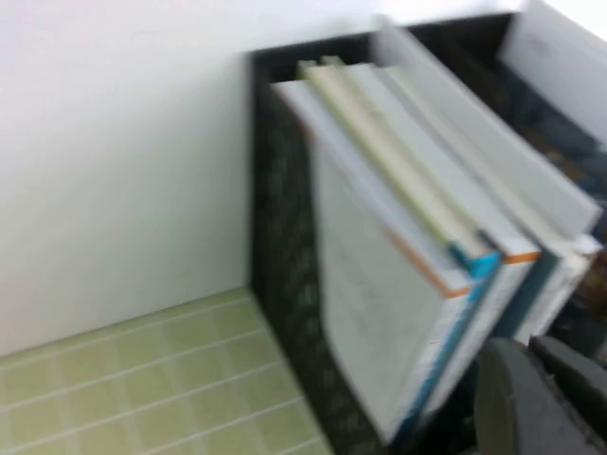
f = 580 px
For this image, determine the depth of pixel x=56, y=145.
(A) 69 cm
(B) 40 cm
(B)
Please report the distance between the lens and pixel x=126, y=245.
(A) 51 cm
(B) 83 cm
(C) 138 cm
(A)
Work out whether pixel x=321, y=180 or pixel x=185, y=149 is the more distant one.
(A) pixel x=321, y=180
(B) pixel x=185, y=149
(B)
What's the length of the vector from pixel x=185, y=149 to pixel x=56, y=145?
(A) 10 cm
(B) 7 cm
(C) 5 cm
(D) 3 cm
(A)
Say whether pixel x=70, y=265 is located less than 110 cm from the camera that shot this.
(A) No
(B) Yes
(B)
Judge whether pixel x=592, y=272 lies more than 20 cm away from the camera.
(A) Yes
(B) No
(A)
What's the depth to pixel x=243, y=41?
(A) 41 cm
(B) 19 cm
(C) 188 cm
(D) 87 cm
(A)
